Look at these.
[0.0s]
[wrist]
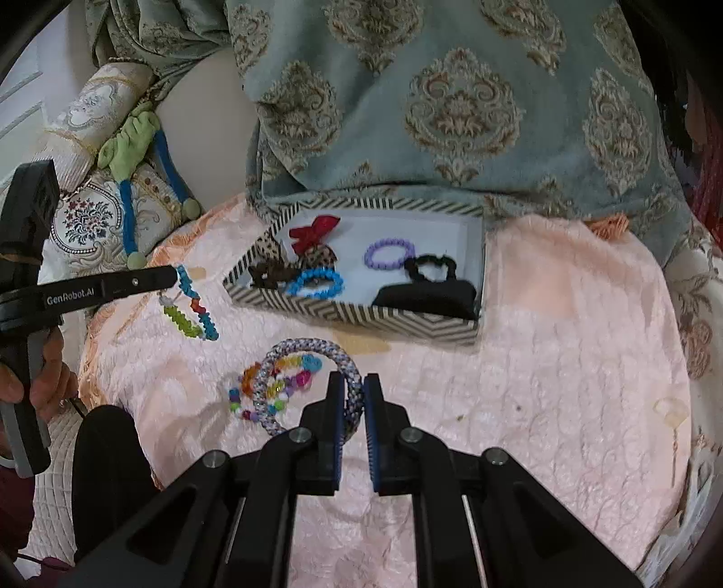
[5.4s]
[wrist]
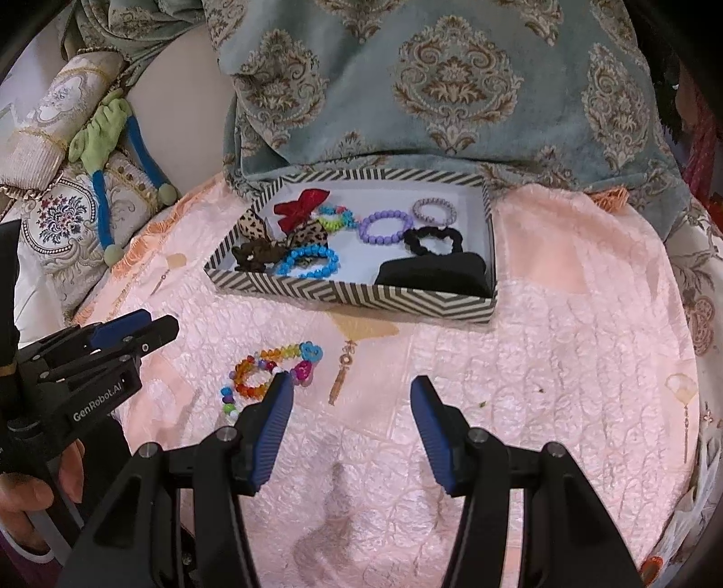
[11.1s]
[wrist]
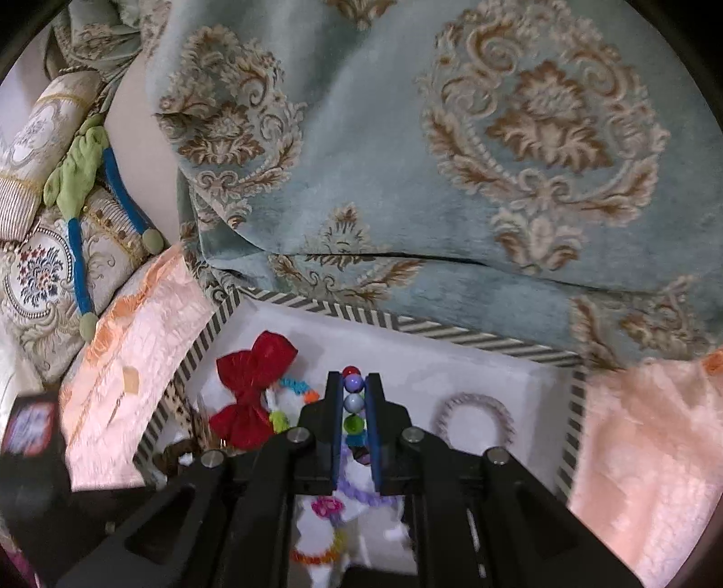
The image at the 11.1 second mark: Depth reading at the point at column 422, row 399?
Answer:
approx. 19.0 centimeters
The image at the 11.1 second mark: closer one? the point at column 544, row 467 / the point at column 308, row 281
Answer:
the point at column 544, row 467
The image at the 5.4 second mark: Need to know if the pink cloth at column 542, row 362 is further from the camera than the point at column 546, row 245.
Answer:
no
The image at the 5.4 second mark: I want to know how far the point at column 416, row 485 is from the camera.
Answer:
approx. 15.6 centimeters
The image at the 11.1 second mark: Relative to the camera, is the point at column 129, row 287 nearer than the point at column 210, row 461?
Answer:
no
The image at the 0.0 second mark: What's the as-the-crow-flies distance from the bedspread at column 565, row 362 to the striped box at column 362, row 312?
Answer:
approx. 21.5 centimeters
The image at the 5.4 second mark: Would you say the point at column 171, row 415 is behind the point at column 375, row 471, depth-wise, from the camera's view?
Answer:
yes
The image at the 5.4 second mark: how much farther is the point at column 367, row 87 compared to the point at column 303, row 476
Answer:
approx. 17.2 centimeters
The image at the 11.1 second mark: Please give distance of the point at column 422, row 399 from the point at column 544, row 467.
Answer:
approx. 10.6 centimeters
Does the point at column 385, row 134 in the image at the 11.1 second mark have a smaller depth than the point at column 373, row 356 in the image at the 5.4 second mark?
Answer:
yes
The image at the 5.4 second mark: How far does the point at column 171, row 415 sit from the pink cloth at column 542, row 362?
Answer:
approx. 35.3 centimeters
